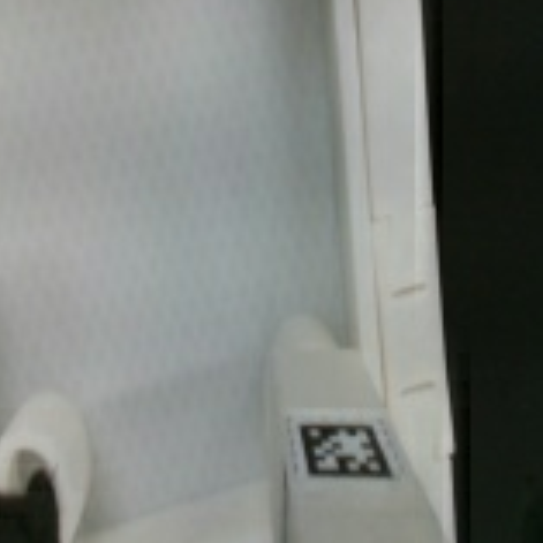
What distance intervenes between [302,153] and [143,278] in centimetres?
6.7

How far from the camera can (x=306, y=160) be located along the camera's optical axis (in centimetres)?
20.9

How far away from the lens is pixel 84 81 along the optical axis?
201mm

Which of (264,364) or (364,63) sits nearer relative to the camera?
(364,63)

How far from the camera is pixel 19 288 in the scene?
209 mm

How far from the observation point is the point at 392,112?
0.182 m

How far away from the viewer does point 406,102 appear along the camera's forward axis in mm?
181

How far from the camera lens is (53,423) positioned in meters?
0.202

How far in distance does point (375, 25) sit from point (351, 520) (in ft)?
0.321

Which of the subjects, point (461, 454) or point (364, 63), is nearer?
point (364, 63)

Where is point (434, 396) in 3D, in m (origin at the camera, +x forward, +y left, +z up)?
(0.192, -0.056, -0.024)

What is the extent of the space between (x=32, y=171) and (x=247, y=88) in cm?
8.3

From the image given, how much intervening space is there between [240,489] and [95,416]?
6.0cm

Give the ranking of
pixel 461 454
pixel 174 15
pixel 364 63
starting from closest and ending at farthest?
pixel 364 63 → pixel 174 15 → pixel 461 454

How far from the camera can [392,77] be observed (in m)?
0.180

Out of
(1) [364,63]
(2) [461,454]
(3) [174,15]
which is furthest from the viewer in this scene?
(2) [461,454]

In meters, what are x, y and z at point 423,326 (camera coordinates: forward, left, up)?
(0.190, -0.052, -0.011)

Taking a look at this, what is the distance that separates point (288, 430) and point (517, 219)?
0.119 m

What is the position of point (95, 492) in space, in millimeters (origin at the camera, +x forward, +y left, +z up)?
(219, 71, -50)

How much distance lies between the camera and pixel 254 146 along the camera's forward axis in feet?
0.680

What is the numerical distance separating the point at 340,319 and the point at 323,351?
0.094 feet

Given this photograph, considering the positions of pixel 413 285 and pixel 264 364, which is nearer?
pixel 413 285

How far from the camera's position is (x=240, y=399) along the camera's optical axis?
218mm
